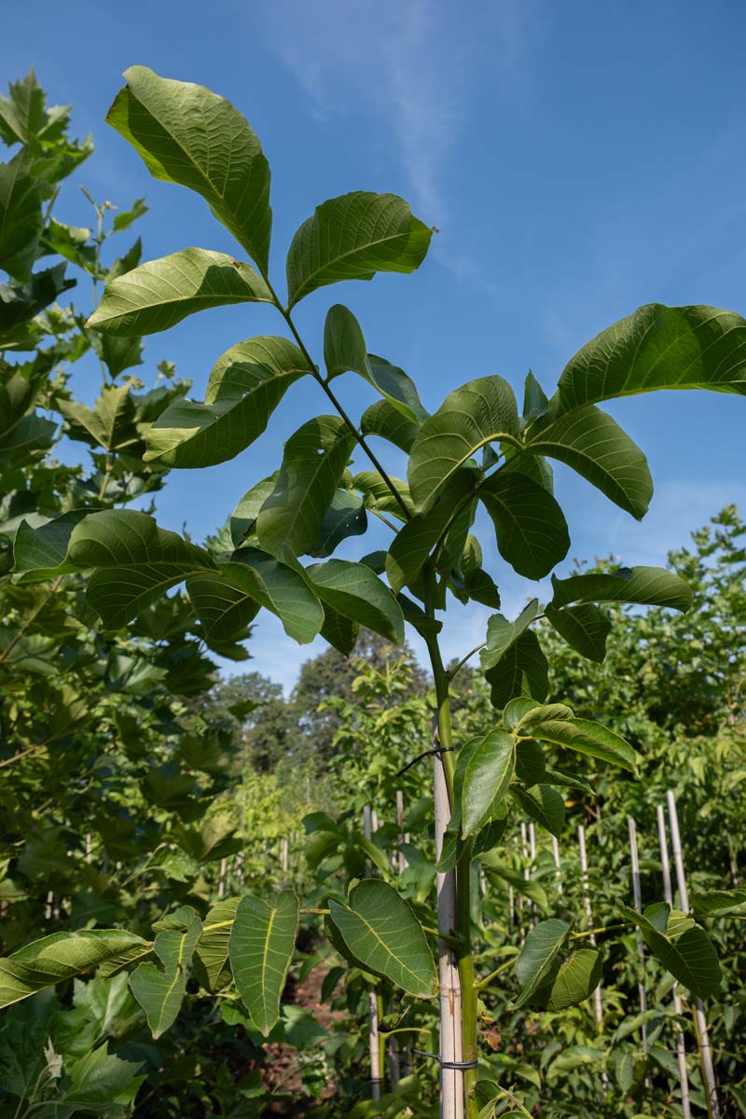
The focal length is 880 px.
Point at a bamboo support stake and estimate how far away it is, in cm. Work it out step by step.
Location: (371, 988)
Endpoints: (367, 805), (376, 1098)
Size in the image = √((376 - 367)² + (1098 - 805)²) = 293 px
True size ≈ 84.6 cm
Depth = focal length · true size / size in the image = 880 · 84.6 / 293 = 254.1 cm
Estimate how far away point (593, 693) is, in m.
4.34
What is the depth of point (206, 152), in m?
1.16
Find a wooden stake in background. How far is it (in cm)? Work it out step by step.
Location: (638, 934)
Endpoints: (628, 816), (646, 1051)
Size in the image = √((646 - 628)² + (1051 - 816)²) = 236 px
True size ≈ 84.3 cm
Depth = focal length · true size / size in the image = 880 · 84.3 / 236 = 314.3 cm
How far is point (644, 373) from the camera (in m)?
1.18
